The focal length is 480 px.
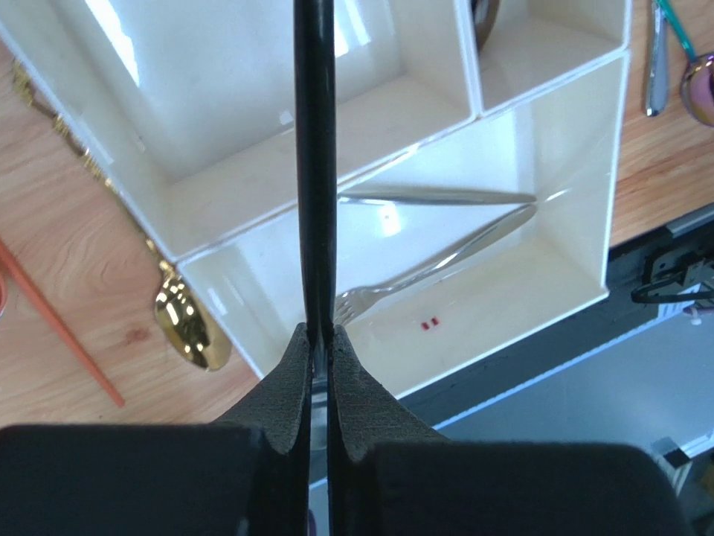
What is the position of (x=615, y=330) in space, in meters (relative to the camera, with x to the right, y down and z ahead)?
(0.260, 0.063, 0.505)

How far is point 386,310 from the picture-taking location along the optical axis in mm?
363

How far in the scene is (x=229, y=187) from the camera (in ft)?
0.771

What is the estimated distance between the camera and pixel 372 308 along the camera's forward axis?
357 mm

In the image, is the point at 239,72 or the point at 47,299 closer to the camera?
the point at 239,72

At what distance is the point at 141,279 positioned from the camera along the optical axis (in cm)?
28.8

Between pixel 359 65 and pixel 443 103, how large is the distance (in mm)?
54

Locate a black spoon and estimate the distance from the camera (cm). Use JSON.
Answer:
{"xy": [314, 168], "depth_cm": 10.3}

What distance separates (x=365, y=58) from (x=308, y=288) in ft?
0.566

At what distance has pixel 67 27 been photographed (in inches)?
7.84

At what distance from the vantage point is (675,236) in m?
0.449

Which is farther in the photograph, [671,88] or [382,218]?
[671,88]

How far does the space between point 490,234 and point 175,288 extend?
22.3 centimetres

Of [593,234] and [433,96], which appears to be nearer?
[433,96]

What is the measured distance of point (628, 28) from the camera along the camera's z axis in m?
0.217

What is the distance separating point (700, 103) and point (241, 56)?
312mm

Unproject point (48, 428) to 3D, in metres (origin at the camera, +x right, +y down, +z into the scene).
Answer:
(-0.021, 0.011, 0.031)

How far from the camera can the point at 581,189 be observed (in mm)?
301
